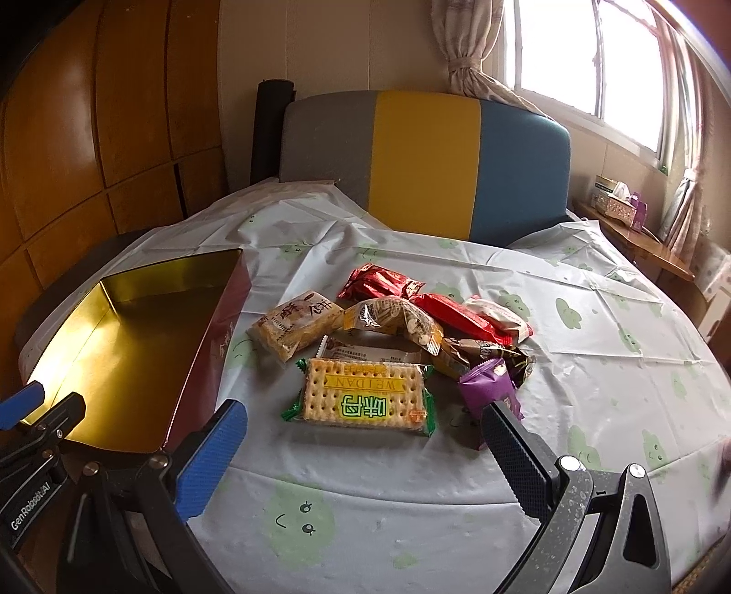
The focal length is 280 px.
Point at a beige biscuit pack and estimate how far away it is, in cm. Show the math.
Pixel: (293, 325)
Endpoints: (262, 346), (331, 301)
Span in pixels = sqrt((331 - 262)^2 + (346 - 301)^2) = 82 px
Real span: about 8.1 cm
Distance from the camera = focal length * real span / span in pixels = 280 * 8.1 / 82 = 27.7 cm
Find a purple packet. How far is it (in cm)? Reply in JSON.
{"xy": [489, 389], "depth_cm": 18.6}
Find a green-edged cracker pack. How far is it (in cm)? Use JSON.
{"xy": [361, 398], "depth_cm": 19.7}
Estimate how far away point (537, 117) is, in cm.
67.6
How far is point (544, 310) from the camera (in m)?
0.328
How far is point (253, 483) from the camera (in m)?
0.160
